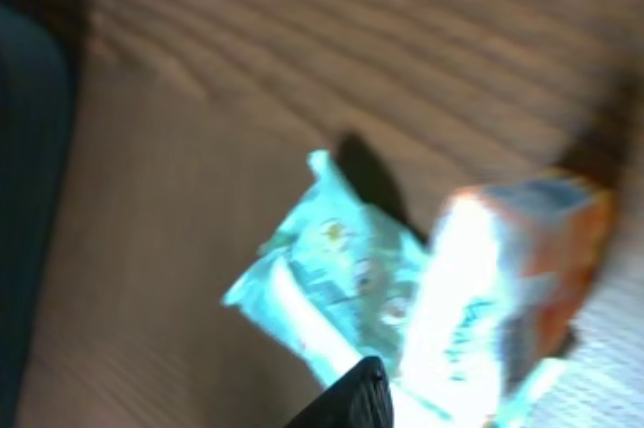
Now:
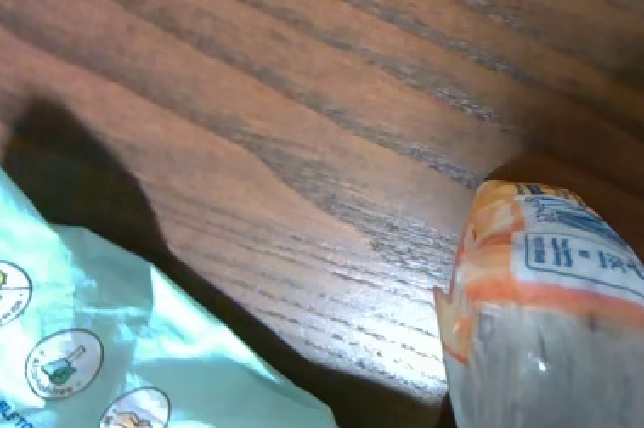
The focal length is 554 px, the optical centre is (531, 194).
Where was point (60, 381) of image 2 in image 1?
[363, 285]
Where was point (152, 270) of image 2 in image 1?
[403, 231]
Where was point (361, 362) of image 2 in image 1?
hidden
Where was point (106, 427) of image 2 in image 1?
[383, 312]
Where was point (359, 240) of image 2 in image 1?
hidden
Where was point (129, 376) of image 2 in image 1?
[393, 289]
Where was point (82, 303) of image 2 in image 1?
[372, 245]
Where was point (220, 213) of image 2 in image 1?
[439, 199]
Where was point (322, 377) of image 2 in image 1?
hidden
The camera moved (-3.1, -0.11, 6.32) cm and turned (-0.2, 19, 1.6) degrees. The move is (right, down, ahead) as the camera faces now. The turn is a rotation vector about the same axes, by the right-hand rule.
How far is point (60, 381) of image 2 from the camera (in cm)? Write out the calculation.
Same point in image 1: (363, 285)
Lens distortion: too large to triangulate
Depth by eye ≈ 10.3 cm
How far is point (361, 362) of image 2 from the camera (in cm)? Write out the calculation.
Same point in image 1: hidden, so can't triangulate
Depth by eye ≈ 12.5 cm
